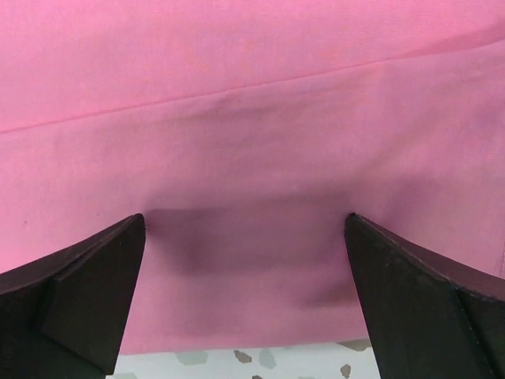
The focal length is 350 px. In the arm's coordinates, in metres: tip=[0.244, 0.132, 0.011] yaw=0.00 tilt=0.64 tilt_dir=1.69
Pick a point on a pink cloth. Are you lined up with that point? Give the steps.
Pink cloth: pixel (245, 105)
Where the gripper would land if lowered vertically: (244, 222)
Error right in the picture: about 0.000 m
Error up in the picture: about 0.049 m
Picture right, in the arm's axes = (cos(yaw), sin(yaw)) = (cos(0.00), sin(0.00)) = (1.000, 0.000)
Picture up, in the arm's axes = (-sin(yaw), cos(yaw)) = (0.000, 1.000)
Move = error right * picture right + error up * picture up = 0.000 * (1.000, 0.000) + 0.049 * (0.000, 1.000) = (0.000, 0.049) m
Target = tip + move = (0.244, 0.132) + (0.000, 0.049) = (0.244, 0.181) m
Length of the move = sqrt(0.000^2 + 0.049^2) = 0.049 m
Lined up (within 0.02 m)? 0.049 >= 0.02, so no
